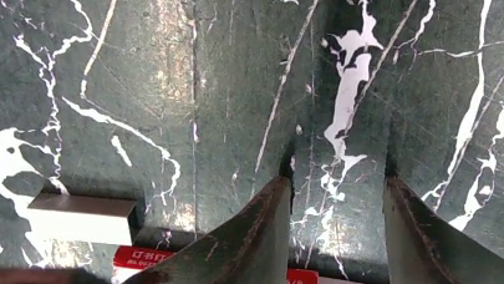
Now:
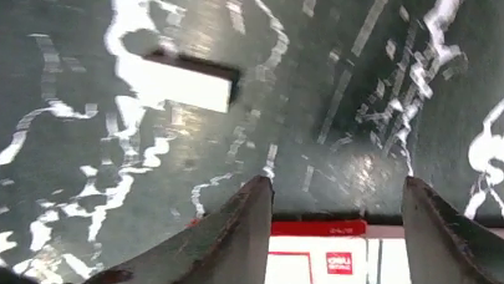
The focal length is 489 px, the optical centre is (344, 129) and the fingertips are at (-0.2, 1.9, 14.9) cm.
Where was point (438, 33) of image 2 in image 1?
[338, 140]
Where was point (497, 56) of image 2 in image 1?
[406, 155]
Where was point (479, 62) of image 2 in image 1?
[388, 163]
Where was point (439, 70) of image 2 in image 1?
[347, 174]
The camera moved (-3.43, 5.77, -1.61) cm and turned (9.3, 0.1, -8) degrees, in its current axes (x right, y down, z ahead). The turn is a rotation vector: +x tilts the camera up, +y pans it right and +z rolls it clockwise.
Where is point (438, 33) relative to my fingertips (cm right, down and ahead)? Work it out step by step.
Match in image 1: (338, 140)
Lens distortion: small
With the camera's turn undone = (338, 140) rotated by (-9.3, -0.1, 8) degrees = (330, 219)
Disparity in y = 219 − 33 = 186 px
Pixels from centre = 219 − 129 = 90 px
Depth = (focal length × move down − pixels from centre × move ahead) ÷ disparity = (489 × 5.77 − 90 × (-1.61)) ÷ 186 = (2821.53 − (-144.9)) ÷ 186 = 2966.43 ÷ 186 = 15.9 cm
Right of the camera = (x − centre x) × depth ÷ focal length = (438 − 344) × 15.9 ÷ 489 = 3.1 cm
Down from the camera = (y − centre y) × depth ÷ focal length = (33 − 129) × 15.9 ÷ 489 = -3.1 cm
From the fingertips = (right, down, depth) − fingertips = (3.1, -3.1, 15.9) − (-0.2, 1.9, 14.9) = (3.3, -5.0, 1.0) cm
Would closing now pinch that exact spot? no
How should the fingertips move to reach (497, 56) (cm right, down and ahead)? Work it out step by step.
Match in image 1: (406, 155)
Lens distortion: small
With the camera's turn undone = (406, 155) rotated by (-9.3, -0.1, 8) degrees = (397, 244)
Disparity in y = 244 − 56 = 188 px
Pixels from centre = 244 − 129 = 115 px
Depth = (focal length × move down − pixels from centre × move ahead) ÷ disparity = (489 × 5.77 − 115 × (-1.61)) ÷ 188 = (2821.53 − (-185.15)) ÷ 188 = 3006.68 ÷ 188 = 16.0 cm
Right of the camera = (x − centre x) × depth ÷ focal length = (497 − 344) × 16.0 ÷ 489 = 5.0 cm
Down from the camera = (y − centre y) × depth ÷ focal length = (56 − 129) × 16.0 ÷ 489 = -2.4 cm
From the fingertips = (right, down, depth) − fingertips = (5.0, -2.4, 16.0) − (-0.2, 1.9, 14.9) = (5.2, -4.3, 1.1) cm
Would closing now pinch that exact spot? no
